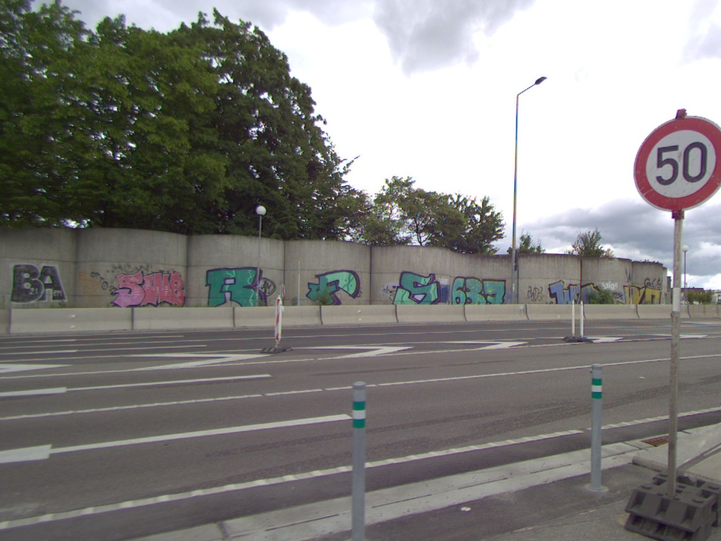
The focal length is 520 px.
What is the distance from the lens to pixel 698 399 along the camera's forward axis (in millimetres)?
7018

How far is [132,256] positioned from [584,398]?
76.4ft

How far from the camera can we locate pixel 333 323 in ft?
71.7

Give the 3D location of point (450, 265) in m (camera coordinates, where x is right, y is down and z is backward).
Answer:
(5.67, -0.26, -32.16)

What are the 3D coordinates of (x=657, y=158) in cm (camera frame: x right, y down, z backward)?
(196, -71, -328)

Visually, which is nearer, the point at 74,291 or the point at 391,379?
the point at 391,379

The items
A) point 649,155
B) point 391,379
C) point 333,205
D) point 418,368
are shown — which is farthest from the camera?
point 333,205

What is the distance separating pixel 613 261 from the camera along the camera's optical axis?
33.1 m

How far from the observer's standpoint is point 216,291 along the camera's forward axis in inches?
1056

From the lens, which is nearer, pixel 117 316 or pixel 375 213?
pixel 117 316

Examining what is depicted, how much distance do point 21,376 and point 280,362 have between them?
4242 millimetres

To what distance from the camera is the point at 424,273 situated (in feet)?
95.7

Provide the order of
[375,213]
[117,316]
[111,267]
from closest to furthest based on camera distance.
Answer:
[117,316] < [111,267] < [375,213]

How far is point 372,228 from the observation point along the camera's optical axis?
28765mm

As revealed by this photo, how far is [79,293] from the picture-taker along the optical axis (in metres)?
26.1

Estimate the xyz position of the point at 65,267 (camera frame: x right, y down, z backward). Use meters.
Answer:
(-13.54, -0.11, -26.14)

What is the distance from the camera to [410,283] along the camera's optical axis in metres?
29.0

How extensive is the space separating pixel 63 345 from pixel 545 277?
25695 mm

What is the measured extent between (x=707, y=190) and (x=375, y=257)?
26.6 m

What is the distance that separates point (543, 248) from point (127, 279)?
25556 millimetres

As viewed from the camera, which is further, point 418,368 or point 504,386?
point 418,368

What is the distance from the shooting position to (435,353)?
12180 mm

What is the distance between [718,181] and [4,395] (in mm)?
8614
